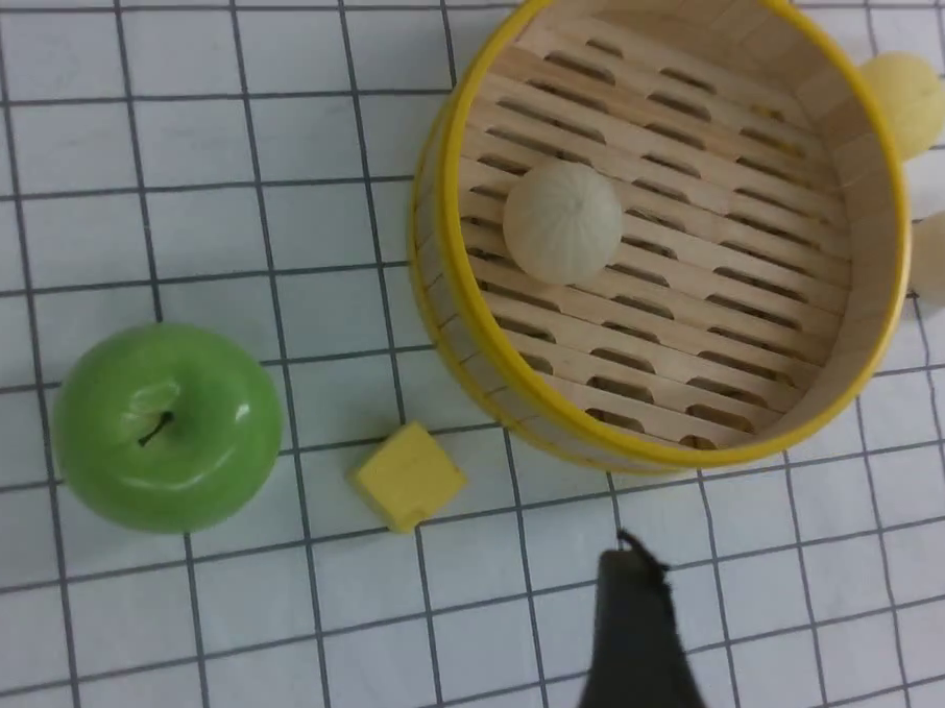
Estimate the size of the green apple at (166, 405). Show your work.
Physical size ≈ 7.4 cm
Endpoints: (166, 323), (166, 532)
Size in pixels = 532 - 323 = 209 px
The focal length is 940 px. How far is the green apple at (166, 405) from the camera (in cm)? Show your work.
Depth = focal length · physical size / size in pixels = 940 · 7.4 / 209 = 33.3 cm
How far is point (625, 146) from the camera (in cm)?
43.9
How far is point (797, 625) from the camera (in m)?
0.473
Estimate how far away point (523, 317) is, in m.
0.404
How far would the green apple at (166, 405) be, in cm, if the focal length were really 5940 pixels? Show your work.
Depth = focal length · physical size / size in pixels = 5940 · 7.4 / 209 = 210.3 cm
